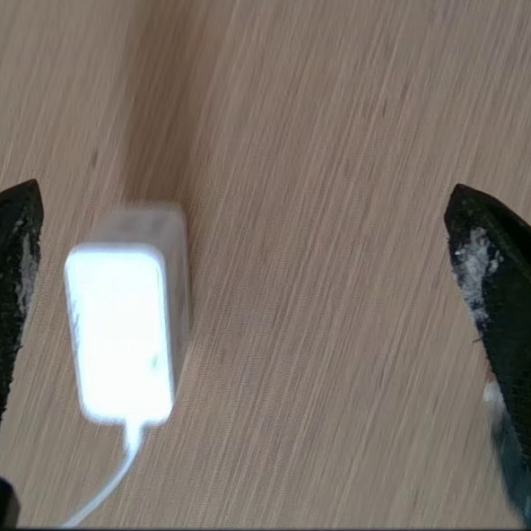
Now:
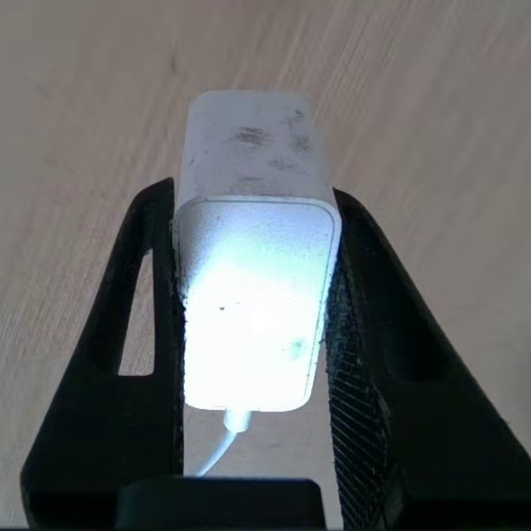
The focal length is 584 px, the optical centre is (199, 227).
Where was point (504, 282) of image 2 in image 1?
[430, 338]
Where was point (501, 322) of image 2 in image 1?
[435, 380]
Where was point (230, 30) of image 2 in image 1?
[141, 125]
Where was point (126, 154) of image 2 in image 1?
[57, 243]
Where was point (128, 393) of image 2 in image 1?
on the gripper
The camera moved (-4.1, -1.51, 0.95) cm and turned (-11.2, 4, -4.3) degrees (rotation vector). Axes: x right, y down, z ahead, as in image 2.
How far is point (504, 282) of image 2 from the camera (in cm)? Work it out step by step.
Match in image 1: (430, 338)
Lens distortion: small
Without the rotation = (430, 338) rotated by (11.2, -4, 4.3) degrees = (376, 236)
Parallax in x = 376 - 504 = -128 px
Pixels from centre = 376 - 199 = 177 px
Depth = (focal length * move right - pixels from centre * move ahead) / parallax = (584 * (-4.1) - 177 * 0.95) / (-128) = (-2394.4 - 168.15) / (-128) = -2562.55 / (-128) = 20.0 cm
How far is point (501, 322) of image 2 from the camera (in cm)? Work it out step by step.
Match in image 1: (435, 380)
Lens distortion: small
Without the rotation = (435, 380) rotated by (11.2, -4, 4.3) degrees = (375, 275)
Parallax in x = 375 - 501 = -126 px
Pixels from centre = 375 - 199 = 176 px
Depth = (focal length * move right - pixels from centre * move ahead) / parallax = (584 * (-4.1) - 176 * 0.95) / (-126) = (-2394.4 - 167.2) / (-126) = -2561.6 / (-126) = 20.3 cm
